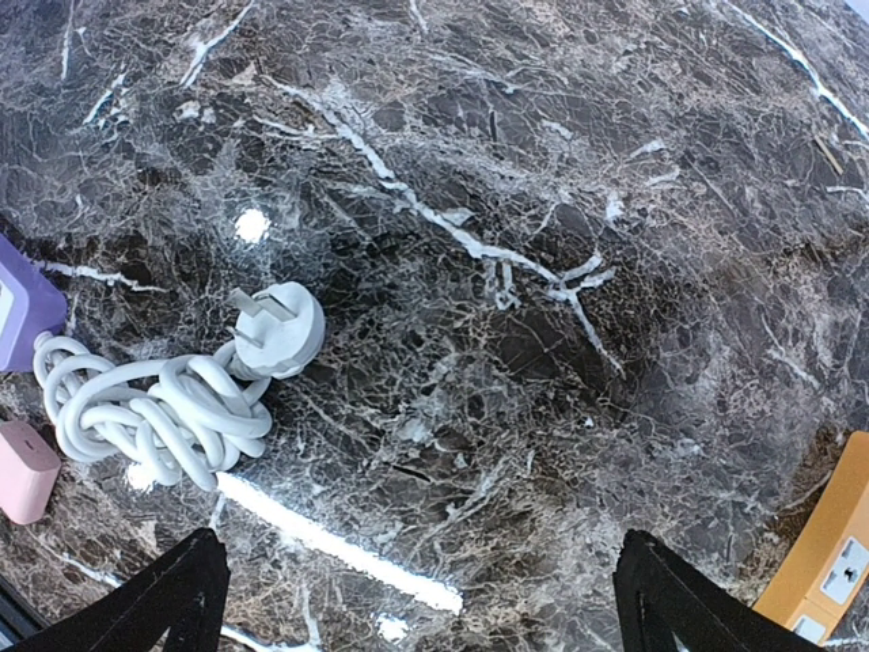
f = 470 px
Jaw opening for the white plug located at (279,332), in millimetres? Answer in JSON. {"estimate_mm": 32}
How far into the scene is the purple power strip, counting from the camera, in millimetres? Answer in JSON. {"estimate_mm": 178}
